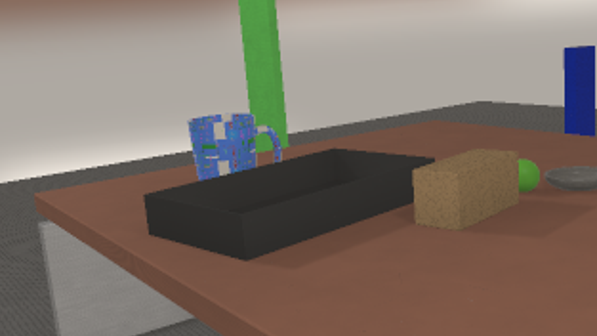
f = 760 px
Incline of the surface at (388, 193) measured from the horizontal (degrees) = 90
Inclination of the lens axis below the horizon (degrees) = 11
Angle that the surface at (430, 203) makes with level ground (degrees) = 90
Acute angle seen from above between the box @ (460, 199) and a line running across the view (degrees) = 46
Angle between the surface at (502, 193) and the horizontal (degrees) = 90
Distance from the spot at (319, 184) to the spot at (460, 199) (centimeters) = 31
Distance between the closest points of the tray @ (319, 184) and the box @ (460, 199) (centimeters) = 6
